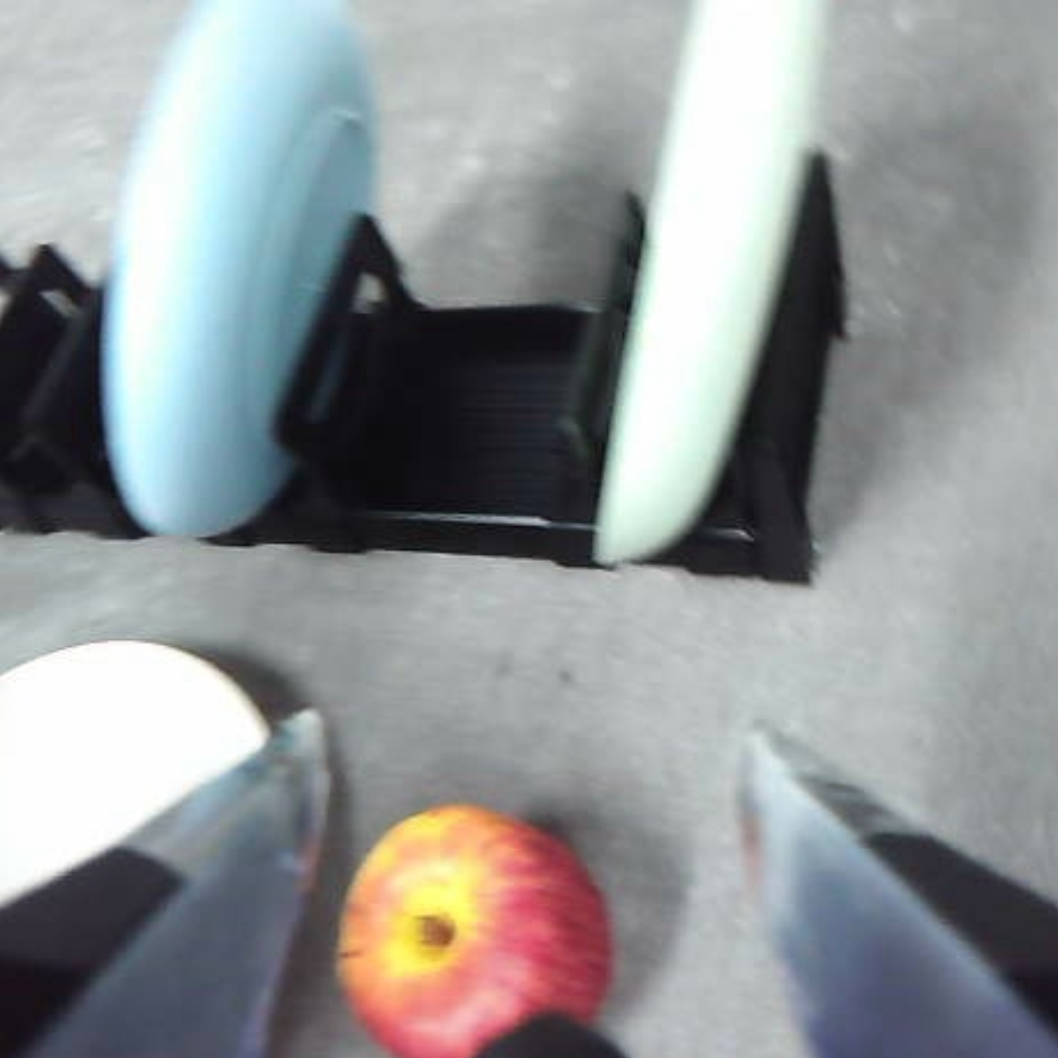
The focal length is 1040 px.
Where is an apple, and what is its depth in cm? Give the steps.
Pixel: (471, 932)
Opposite edges: (341, 986), (590, 878)
Apparent size = √((590 − 341)² + (986 − 878)²) = 271 px
Actual size ≈ 7.1 cm
Distance from the camera = focal length × actual size ÷ apparent size = 1040 × 7.1 ÷ 271 = 27.2 cm
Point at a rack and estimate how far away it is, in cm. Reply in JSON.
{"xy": [471, 429], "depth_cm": 42.8}
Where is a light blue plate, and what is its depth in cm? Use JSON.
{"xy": [229, 268], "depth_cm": 29.0}
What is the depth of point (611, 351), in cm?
35.7
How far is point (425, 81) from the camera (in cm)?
57.5
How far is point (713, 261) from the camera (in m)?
0.22
